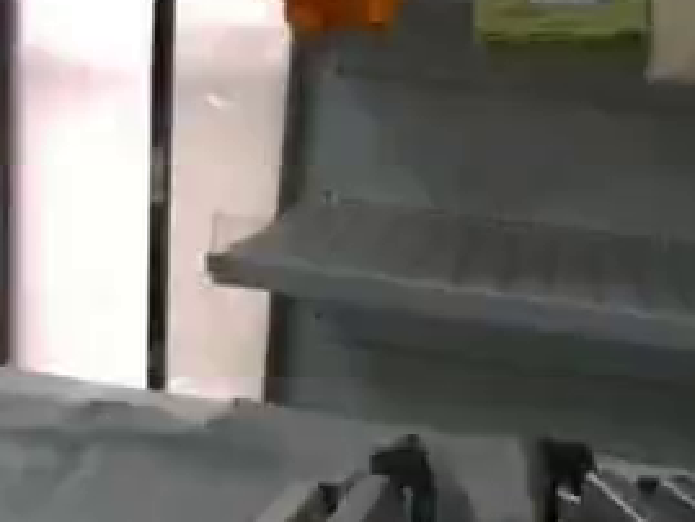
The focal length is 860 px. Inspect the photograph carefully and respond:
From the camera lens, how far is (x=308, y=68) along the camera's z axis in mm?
1379

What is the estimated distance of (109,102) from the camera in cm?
174.3

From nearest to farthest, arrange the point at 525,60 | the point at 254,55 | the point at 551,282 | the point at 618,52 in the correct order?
the point at 618,52 → the point at 551,282 → the point at 525,60 → the point at 254,55

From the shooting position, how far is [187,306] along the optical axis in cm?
177.3

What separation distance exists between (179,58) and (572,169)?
792 millimetres

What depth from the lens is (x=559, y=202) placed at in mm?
1319

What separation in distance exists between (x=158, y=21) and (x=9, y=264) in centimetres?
110.8

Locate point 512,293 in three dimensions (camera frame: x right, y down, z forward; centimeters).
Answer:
(19.6, 3.8, 99.2)

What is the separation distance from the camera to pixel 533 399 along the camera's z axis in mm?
1352

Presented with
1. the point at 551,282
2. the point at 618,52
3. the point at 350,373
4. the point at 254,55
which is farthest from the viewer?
the point at 254,55

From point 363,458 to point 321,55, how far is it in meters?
1.022

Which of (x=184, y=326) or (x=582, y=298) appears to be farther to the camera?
(x=184, y=326)

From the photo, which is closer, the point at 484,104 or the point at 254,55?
the point at 484,104

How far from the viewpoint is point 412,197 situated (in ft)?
4.525

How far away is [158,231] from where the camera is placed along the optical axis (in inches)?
38.45

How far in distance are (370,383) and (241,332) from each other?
40.4 centimetres

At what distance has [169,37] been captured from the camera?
93.3 centimetres

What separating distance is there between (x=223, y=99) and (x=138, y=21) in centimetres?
22.0

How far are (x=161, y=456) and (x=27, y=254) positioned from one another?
154.9 cm

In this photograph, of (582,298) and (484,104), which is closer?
(582,298)

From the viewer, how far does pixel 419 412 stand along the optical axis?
4.629 ft

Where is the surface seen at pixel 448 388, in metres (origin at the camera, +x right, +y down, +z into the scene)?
(0.168, 0.209, 1.390)

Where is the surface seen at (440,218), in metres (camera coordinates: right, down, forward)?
(0.149, -0.066, 1.339)
